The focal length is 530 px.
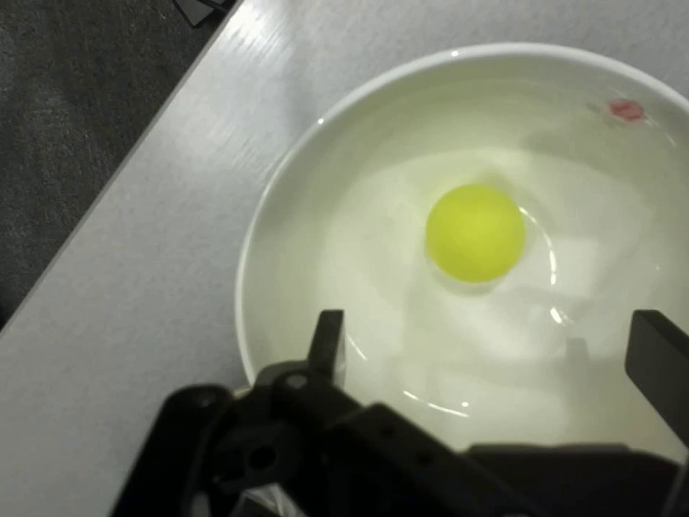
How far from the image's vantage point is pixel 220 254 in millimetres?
262

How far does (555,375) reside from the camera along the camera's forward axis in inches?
9.02

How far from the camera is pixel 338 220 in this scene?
22.1 cm

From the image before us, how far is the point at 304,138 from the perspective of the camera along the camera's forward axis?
0.16 metres

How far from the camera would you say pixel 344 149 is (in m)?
0.18

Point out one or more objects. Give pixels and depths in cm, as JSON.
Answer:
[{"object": "yellow ball", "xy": [474, 233], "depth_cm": 19.7}, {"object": "white bowl", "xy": [509, 54], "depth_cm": 14.8}]

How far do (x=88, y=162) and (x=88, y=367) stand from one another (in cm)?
91.7

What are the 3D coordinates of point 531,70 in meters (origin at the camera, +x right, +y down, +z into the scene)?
(0.057, -0.057, 0.156)

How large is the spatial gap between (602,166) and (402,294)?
0.10 meters

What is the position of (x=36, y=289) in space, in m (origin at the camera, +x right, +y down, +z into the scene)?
(-0.157, 0.016, 0.282)

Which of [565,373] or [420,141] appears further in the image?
[565,373]

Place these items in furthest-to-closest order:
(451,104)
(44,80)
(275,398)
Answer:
(44,80), (451,104), (275,398)

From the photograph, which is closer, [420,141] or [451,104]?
[451,104]

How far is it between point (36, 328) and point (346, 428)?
25.4cm

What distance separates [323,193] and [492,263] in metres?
0.07

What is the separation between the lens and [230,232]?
25.8 cm

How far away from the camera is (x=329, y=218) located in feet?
0.71

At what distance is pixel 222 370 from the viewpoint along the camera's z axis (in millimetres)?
282
